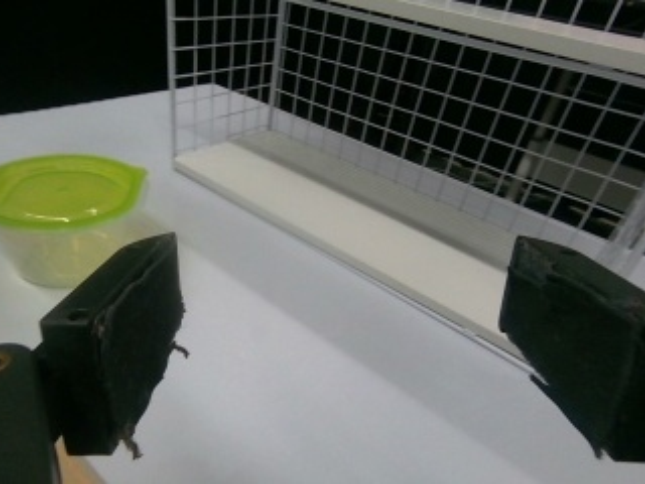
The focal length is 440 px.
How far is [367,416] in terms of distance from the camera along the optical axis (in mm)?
255

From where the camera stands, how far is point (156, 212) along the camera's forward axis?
391 mm

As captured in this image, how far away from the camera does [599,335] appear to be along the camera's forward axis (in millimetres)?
69

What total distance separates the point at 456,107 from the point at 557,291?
518mm

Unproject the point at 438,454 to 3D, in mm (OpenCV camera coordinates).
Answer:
(63, 117, 244)

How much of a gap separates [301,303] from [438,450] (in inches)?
5.23

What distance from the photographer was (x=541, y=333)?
82 mm

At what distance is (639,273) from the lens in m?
0.445

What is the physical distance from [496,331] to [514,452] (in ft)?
0.279

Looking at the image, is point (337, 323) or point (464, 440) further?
point (337, 323)

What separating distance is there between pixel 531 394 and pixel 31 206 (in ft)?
1.127

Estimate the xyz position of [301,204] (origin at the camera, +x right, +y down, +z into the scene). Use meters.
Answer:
(-0.021, -0.036, 0.422)

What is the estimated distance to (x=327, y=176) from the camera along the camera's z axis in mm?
482

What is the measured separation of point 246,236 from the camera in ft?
1.258

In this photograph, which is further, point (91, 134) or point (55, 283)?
point (91, 134)

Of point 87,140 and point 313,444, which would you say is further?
point 87,140

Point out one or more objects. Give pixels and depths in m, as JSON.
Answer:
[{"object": "container", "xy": [59, 214], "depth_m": 0.266}]

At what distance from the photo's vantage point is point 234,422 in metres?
0.237
